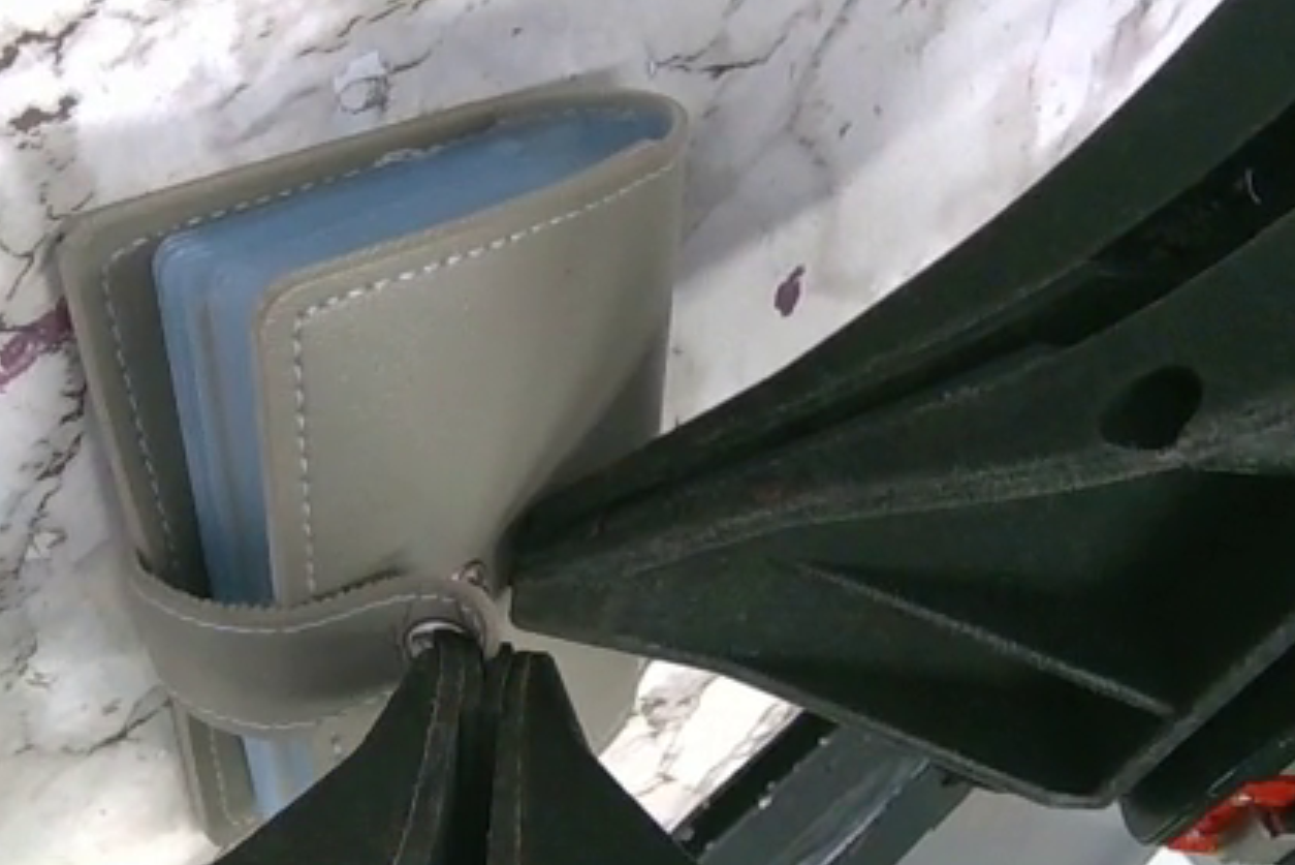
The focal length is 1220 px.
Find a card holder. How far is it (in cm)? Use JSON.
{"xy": [367, 339], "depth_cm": 12.6}
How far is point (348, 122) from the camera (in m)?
0.146
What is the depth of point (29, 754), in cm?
16.1
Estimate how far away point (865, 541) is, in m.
0.143
